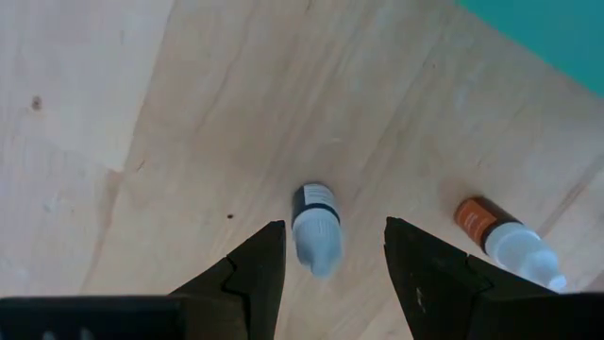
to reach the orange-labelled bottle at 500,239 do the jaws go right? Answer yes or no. yes
